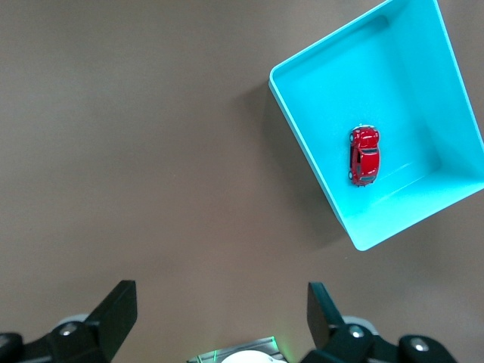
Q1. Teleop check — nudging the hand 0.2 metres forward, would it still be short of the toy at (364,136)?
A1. yes

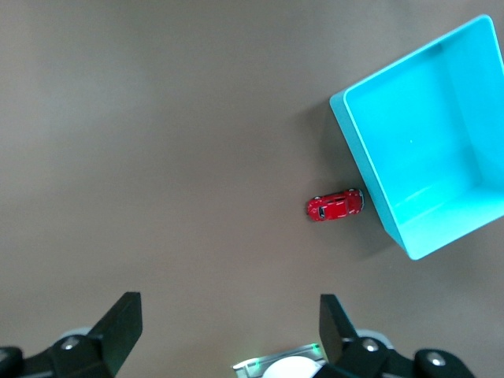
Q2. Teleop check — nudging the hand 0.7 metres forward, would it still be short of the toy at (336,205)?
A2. no

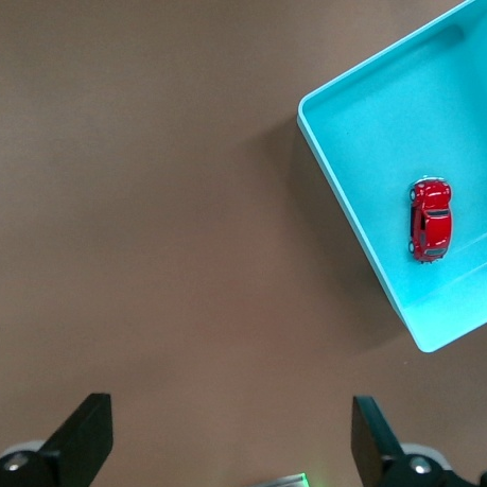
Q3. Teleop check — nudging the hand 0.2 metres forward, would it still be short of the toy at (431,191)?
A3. yes

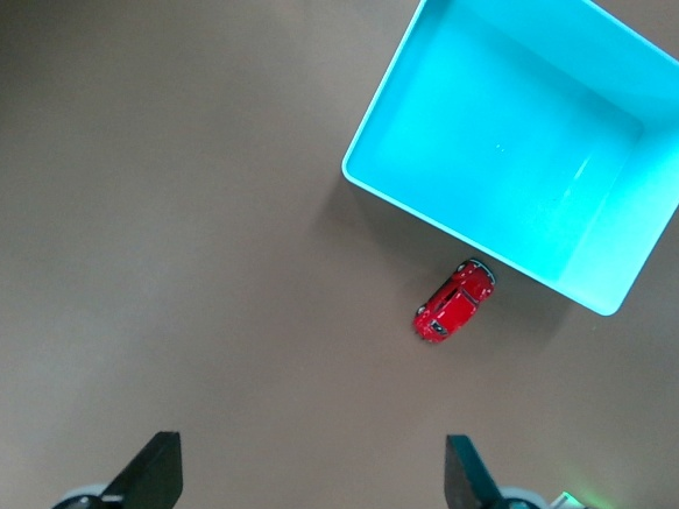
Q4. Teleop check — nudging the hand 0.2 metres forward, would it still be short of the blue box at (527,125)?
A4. yes

